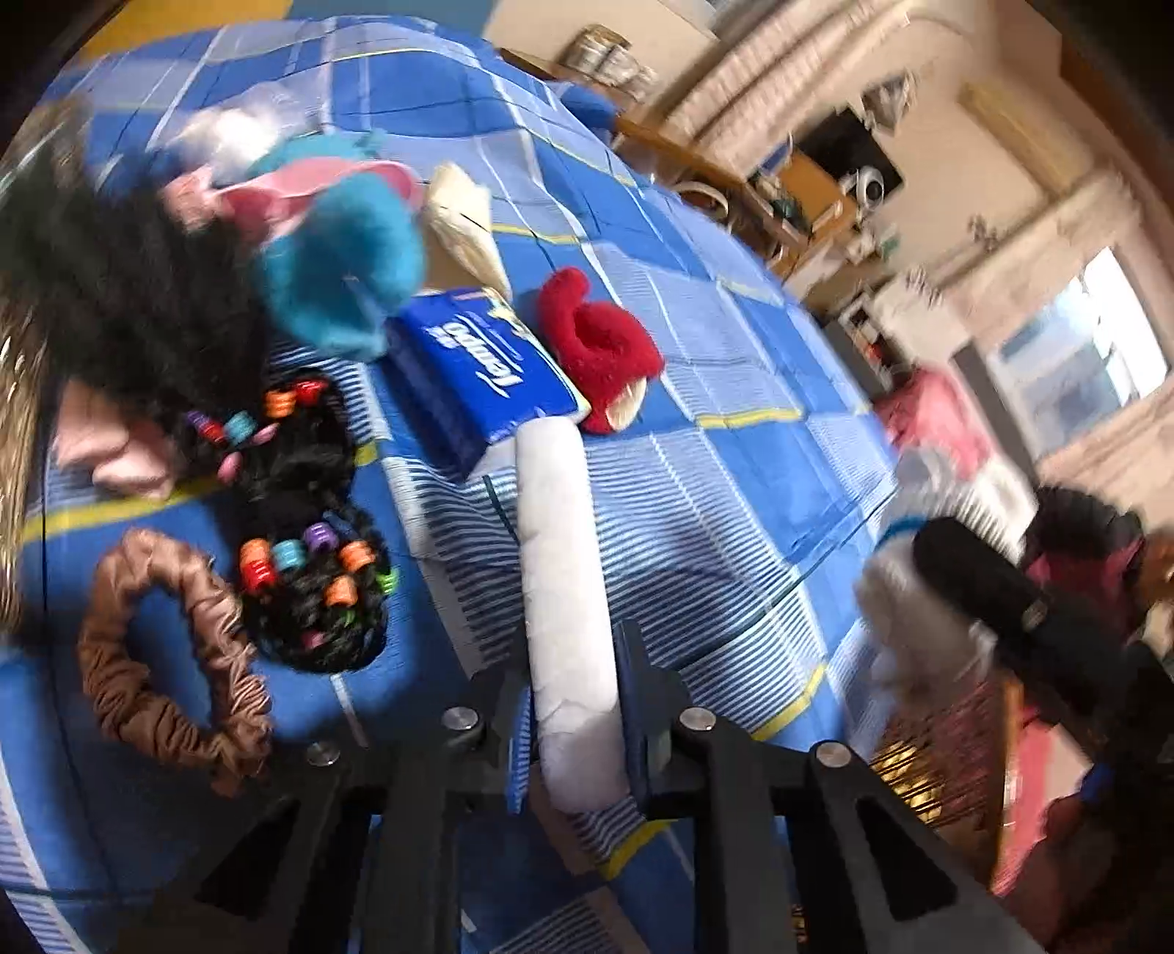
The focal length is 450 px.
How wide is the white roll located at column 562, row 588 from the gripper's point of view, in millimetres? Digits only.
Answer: 19
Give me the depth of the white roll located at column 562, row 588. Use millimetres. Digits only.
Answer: 101
